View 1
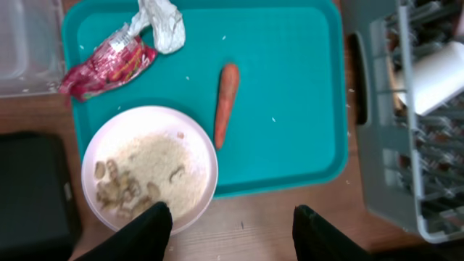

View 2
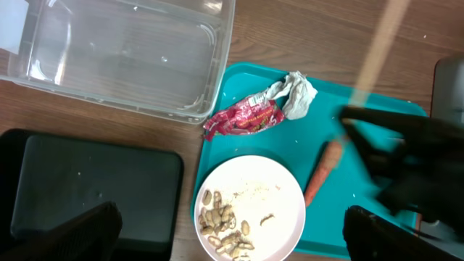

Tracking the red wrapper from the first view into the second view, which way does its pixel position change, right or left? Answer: Right.
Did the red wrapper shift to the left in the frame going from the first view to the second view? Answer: No.
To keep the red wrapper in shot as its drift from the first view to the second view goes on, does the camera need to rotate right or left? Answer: Right.
